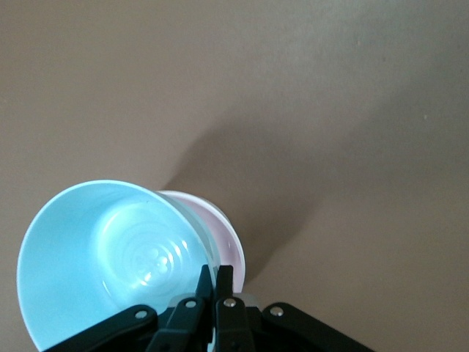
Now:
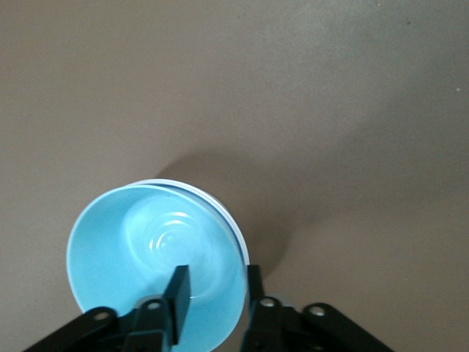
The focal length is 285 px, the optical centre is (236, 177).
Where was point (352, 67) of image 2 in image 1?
[335, 95]
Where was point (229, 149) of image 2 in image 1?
[228, 164]
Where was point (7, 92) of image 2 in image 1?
[34, 110]
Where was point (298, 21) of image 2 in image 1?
[289, 55]
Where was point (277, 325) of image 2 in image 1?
on the gripper
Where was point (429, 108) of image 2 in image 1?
[400, 131]
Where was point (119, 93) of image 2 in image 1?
[133, 113]
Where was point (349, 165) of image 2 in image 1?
[332, 179]
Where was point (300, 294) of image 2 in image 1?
[288, 290]
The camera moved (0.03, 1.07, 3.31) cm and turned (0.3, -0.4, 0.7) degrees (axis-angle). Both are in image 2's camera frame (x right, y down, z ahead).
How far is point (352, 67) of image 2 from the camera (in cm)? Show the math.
In image 1: (335, 95)
Lens distortion: small
Corrected for the turn = (335, 95) rotated by (-0.3, 0.4, -0.7) degrees = (336, 95)
Disparity in y = 95 − 67 = 28 px
Pixels from centre = 95 − 177 = -82 px
Depth = (focal length × move down − pixels from centre × move ahead) / disparity = (285 × 1.07 − (-82) × 3.31) / 28 = (304.95 − (-271.42)) / 28 = 576.37 / 28 = 20.6 cm
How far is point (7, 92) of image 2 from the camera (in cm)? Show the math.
In image 1: (34, 110)
Lens distortion: small
Corrected for the turn = (34, 110) rotated by (-0.3, 0.4, -0.7) degrees = (36, 114)
Disparity in x = 36 − 7 = 29 px
Pixels from centre = 36 − 236 = -200 px
Depth = (focal length × move right − pixels from centre × move ahead) / disparity = (285 × 0.03 − (-200) × 3.31) / 29 = (8.55 − (-662)) / 29 = 670.55 / 29 = 23.1 cm
